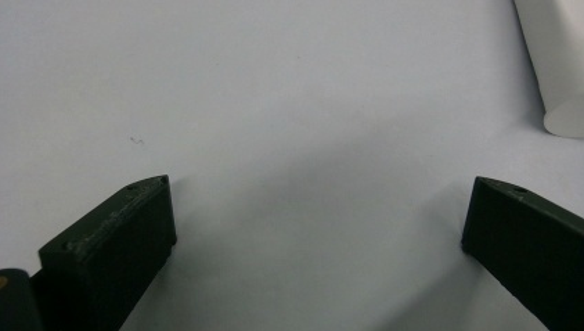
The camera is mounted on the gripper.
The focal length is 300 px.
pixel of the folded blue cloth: Folded blue cloth not visible.
white stick (x, y): x=562, y=68
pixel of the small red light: Small red light not visible.
the point at x=144, y=76 depth estimate (millimeters): 132
